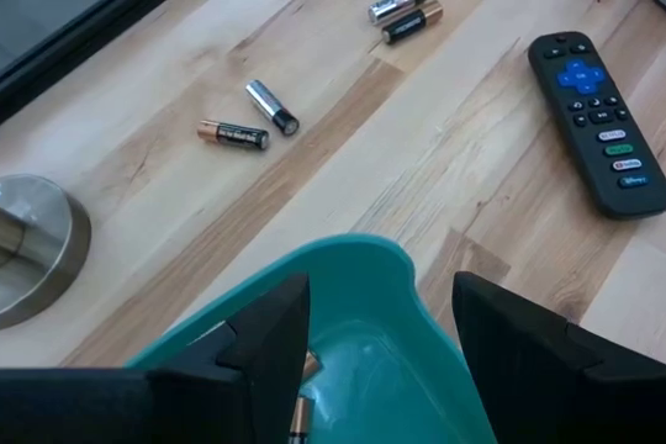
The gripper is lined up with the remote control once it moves 0.143 m to the right and 0.032 m up.
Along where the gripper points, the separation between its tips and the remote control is 0.149 m.
